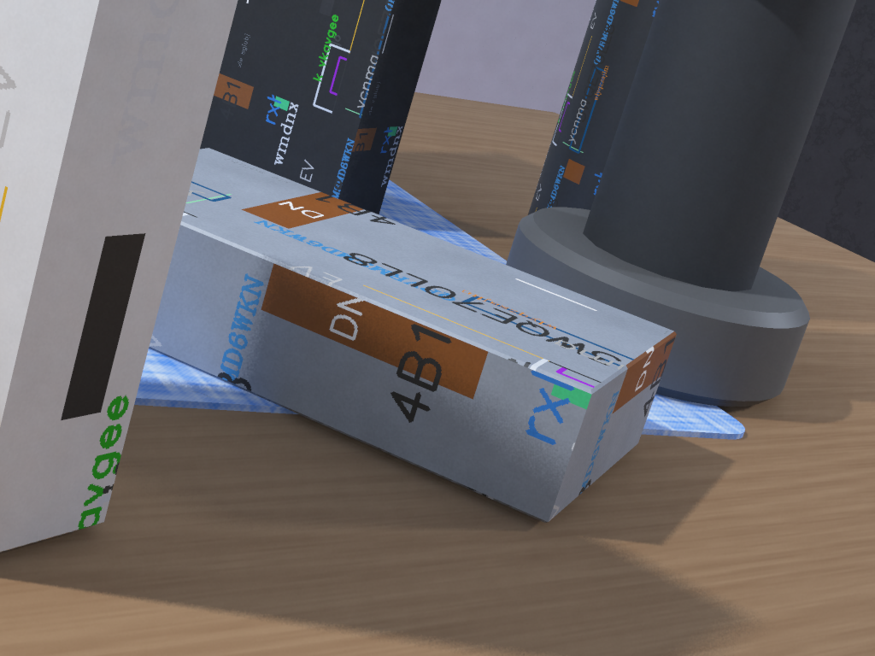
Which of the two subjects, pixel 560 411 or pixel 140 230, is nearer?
pixel 140 230

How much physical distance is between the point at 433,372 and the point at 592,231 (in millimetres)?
172

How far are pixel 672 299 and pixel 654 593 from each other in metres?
0.16

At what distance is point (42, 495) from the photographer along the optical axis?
0.34 meters

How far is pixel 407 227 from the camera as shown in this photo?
520 millimetres

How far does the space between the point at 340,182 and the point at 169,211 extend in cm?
31.0

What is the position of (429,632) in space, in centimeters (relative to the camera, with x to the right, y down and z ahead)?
(-0.2, 6.5, 35.9)

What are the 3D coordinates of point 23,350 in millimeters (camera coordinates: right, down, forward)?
(-77, 4, 314)

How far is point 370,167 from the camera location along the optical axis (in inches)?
25.82

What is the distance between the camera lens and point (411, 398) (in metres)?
0.44

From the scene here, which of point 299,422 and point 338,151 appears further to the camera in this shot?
point 338,151

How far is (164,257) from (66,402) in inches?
1.37

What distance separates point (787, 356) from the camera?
57.9 centimetres

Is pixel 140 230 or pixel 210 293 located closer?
pixel 140 230

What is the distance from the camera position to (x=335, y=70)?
0.64m

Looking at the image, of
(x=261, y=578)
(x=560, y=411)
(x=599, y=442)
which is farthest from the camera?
(x=599, y=442)

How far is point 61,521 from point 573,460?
13.9cm

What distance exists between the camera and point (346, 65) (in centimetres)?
63.3

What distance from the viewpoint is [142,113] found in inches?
12.39

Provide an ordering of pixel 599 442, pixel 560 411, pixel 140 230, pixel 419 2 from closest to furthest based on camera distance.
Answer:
1. pixel 140 230
2. pixel 560 411
3. pixel 599 442
4. pixel 419 2

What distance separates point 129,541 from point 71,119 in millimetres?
101

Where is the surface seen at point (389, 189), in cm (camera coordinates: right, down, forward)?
(-2.1, -6.0, 73.6)

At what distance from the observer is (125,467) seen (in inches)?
15.44
